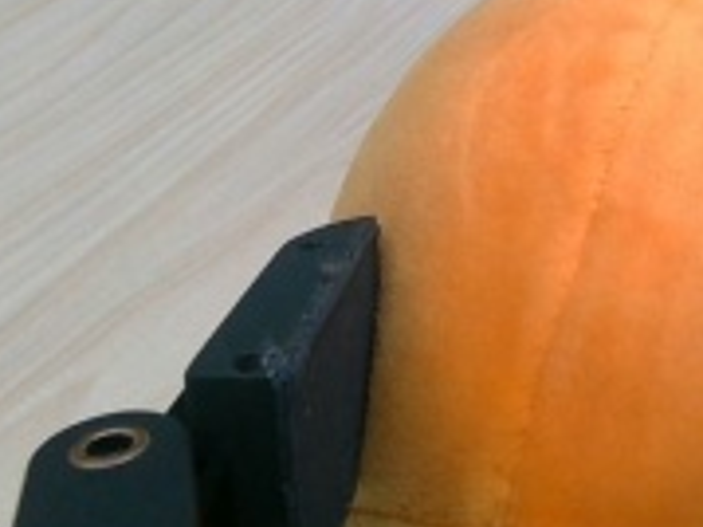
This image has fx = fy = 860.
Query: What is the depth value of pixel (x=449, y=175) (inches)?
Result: 3.6 in
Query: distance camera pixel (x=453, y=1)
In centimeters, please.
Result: 30.7 cm
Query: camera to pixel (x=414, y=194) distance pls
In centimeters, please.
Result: 9.5 cm
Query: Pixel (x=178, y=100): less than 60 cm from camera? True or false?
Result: True
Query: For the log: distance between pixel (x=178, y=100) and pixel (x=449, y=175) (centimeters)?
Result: 21.0 cm
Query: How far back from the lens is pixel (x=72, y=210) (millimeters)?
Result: 259 mm
